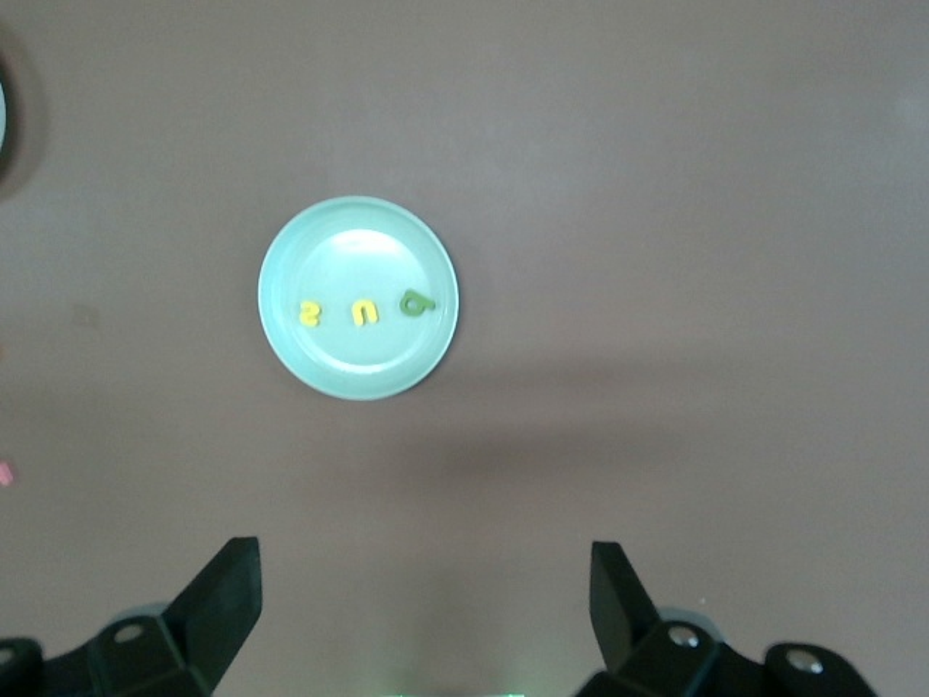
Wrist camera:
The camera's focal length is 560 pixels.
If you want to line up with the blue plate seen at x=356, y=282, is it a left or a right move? left
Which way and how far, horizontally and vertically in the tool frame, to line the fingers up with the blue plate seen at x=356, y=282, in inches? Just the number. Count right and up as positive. [-3.9, 3.2]
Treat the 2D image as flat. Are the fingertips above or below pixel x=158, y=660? above
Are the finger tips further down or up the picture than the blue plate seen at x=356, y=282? down
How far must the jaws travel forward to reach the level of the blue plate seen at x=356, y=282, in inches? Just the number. 16.5
